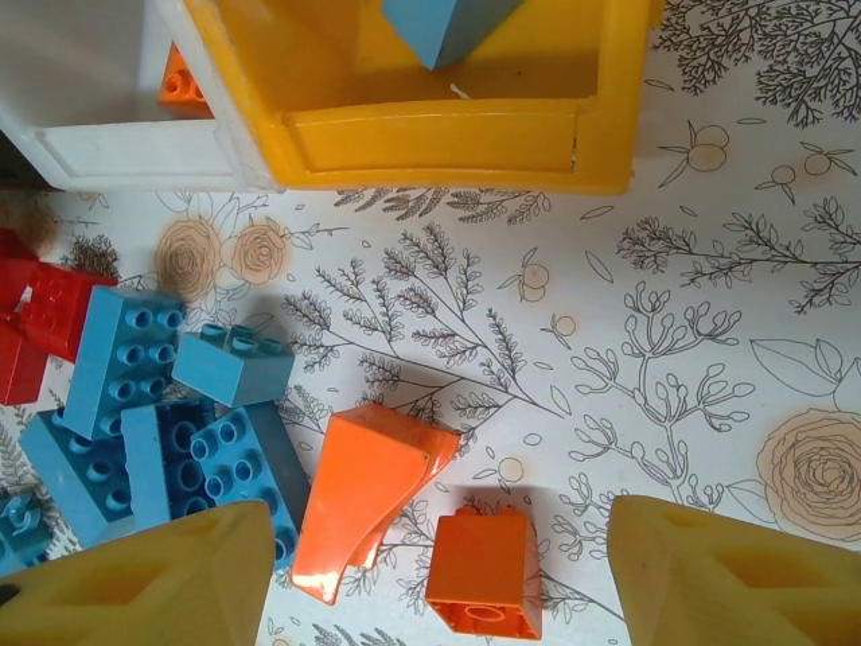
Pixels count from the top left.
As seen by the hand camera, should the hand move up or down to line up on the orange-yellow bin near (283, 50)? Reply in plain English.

To face the orange-yellow bin head-on, the arm should shift in its camera frame up.

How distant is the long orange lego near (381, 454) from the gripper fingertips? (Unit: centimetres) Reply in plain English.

The gap between the jaw tips and the long orange lego near (381, 454) is about 8.1 centimetres.

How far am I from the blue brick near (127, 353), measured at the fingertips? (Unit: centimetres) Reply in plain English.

The gap from the gripper tips to the blue brick near (127, 353) is around 18.1 centimetres.

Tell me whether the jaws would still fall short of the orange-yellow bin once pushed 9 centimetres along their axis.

Yes.

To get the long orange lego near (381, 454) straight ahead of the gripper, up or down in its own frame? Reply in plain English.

To aim directly at the long orange lego near (381, 454), the end effector must shift, in its own frame, down.

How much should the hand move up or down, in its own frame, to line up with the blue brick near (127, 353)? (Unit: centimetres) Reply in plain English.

In the end effector's frame, the vertical correction needed to align with the blue brick near (127, 353) is 3.2 centimetres down.

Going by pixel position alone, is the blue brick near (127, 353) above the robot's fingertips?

Yes.

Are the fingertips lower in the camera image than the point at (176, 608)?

No.

